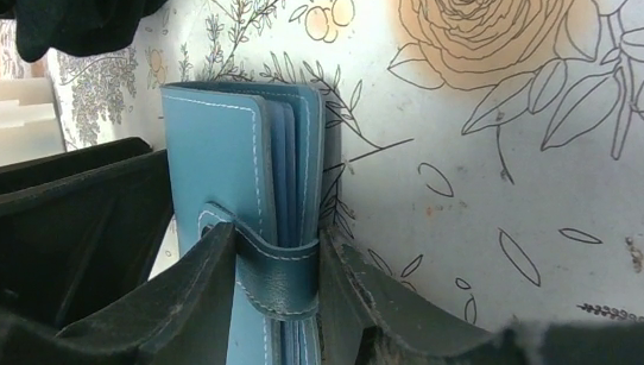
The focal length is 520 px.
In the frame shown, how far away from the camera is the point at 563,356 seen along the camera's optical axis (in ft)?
0.11

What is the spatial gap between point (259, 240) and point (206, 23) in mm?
90

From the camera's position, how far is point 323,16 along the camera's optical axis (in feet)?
0.45

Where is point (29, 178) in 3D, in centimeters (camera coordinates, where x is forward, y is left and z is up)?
(19.6, 11.8, 0.1)

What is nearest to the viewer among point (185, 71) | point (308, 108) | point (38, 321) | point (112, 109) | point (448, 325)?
point (448, 325)

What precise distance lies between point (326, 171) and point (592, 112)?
0.238 feet

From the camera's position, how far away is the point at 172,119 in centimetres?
17.3

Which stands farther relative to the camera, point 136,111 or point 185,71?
point 136,111

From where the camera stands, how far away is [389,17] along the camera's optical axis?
12.3cm

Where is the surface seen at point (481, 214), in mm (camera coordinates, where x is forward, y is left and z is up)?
(115, -34, -7)

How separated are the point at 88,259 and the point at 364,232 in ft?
0.32

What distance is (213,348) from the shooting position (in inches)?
3.97

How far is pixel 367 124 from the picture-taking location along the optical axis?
0.13 metres

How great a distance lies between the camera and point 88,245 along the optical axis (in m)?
0.17

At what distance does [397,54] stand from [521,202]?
0.144ft

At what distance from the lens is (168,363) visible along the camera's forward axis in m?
0.06

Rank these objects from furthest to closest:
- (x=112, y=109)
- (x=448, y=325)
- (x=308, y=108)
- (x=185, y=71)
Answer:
(x=112, y=109) → (x=185, y=71) → (x=308, y=108) → (x=448, y=325)

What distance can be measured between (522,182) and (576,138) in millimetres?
14

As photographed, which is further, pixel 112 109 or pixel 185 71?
pixel 112 109

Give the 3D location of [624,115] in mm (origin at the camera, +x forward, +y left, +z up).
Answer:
(91, -51, 11)

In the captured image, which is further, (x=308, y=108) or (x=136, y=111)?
(x=136, y=111)

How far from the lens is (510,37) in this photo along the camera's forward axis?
0.336 feet

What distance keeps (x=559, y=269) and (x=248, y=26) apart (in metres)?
0.11
